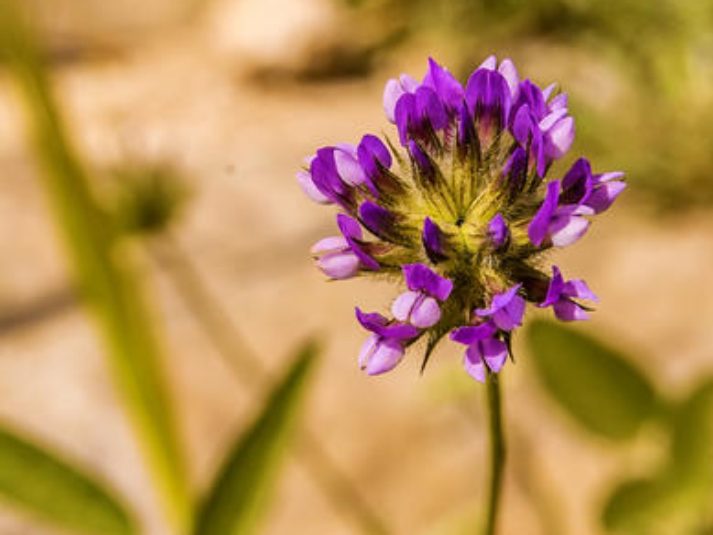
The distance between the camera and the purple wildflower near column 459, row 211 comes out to 19.9 cm.
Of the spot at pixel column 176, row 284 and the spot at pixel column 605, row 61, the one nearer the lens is the spot at pixel column 176, row 284.
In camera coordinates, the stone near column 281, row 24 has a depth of 51.9 cm.
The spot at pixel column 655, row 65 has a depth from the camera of 51.7 cm.
